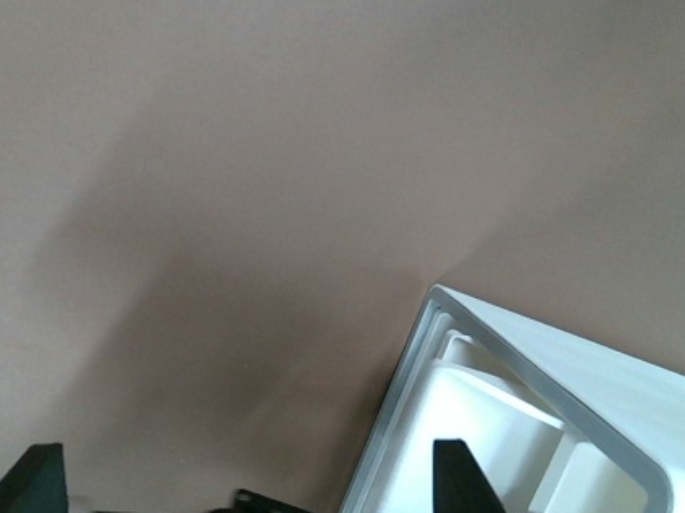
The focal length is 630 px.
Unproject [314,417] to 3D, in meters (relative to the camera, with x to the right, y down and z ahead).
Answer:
(-0.023, 0.128, 0.505)

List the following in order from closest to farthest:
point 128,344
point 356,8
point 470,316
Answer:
point 470,316 → point 356,8 → point 128,344

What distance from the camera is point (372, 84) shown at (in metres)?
0.454

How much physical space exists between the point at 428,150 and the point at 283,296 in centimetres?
15.5

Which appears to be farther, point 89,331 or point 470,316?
point 89,331

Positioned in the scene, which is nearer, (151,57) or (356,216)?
(151,57)

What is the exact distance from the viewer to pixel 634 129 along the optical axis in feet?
1.613

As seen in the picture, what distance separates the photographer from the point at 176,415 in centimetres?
48.7

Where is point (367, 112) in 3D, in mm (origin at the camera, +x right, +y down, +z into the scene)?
(18, -106, 458)

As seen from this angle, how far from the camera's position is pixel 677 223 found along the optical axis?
0.515 meters

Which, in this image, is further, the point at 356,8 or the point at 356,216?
the point at 356,216

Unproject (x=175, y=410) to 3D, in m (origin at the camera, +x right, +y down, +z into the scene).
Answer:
(-0.131, 0.121, 0.486)

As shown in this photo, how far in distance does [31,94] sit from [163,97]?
9.3 centimetres

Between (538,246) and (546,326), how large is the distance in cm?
6.3

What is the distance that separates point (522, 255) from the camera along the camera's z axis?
0.501 metres

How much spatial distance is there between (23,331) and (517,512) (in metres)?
0.359

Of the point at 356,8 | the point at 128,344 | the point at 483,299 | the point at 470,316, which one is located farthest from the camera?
the point at 483,299

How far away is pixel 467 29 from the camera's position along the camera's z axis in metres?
0.455

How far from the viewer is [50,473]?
0.137m

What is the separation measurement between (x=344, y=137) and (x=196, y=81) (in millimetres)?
115

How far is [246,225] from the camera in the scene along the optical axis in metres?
0.463

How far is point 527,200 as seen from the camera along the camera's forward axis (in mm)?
491

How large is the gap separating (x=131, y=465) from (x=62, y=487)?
377mm
